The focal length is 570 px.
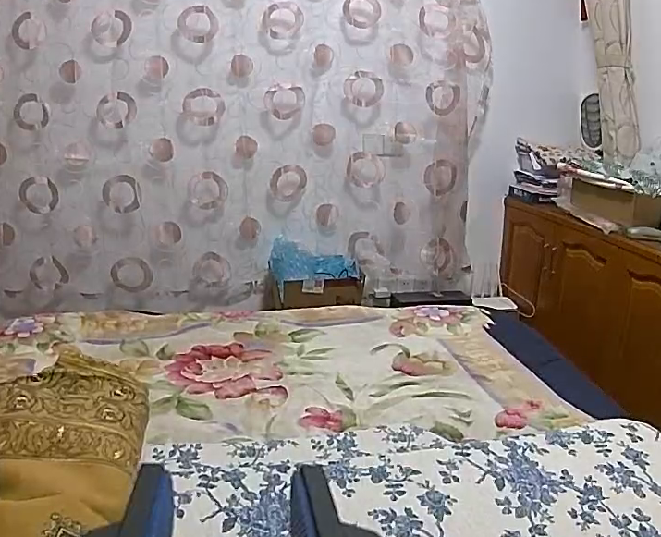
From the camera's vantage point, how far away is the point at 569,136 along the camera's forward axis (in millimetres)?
2427

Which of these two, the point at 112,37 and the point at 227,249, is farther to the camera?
the point at 227,249

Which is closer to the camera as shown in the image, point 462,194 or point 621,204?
point 621,204

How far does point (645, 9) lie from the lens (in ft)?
6.114

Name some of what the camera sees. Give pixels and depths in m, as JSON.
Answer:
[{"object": "mustard patterned pillow", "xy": [19, 462], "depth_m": 0.319}, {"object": "pink-flowered blanket", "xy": [287, 370], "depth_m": 1.243}]

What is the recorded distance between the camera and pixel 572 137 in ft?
7.976

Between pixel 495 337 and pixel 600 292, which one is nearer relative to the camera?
pixel 495 337

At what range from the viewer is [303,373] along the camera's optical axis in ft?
4.015

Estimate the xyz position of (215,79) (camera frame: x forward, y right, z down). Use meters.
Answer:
(1.989, -0.400, -0.704)

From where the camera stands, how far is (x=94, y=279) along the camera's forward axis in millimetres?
2027

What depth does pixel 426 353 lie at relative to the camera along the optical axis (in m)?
1.348

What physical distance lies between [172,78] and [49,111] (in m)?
0.468

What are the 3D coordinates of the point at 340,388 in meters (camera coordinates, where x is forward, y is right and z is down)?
(1.168, 0.024, 0.249)

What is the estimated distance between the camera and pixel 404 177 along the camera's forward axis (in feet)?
7.334

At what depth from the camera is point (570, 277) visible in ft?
6.516

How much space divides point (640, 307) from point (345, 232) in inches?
45.26

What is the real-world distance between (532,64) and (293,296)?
4.845 ft

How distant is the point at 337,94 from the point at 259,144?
36.1cm
